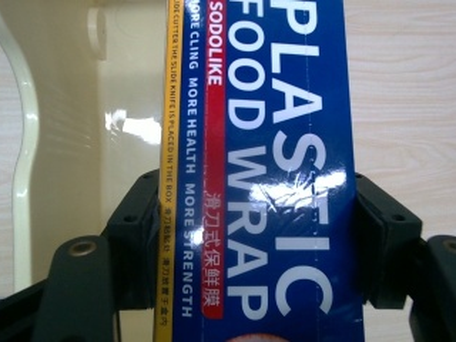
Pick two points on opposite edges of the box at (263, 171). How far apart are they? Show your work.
True span ≈ 5.4 cm
Endpoints: (161, 171), (352, 171)
Span in pixels = 352 − 161 = 191 px
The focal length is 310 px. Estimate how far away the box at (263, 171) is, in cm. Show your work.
Depth = focal length × true span / span in pixels = 310 × 5.4 / 191 = 8.8 cm
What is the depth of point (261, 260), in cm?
8.1
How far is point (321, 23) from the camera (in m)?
0.096
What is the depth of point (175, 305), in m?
0.078
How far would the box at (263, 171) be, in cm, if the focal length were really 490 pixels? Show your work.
Depth = focal length × true span / span in pixels = 490 × 5.4 / 191 = 13.9 cm
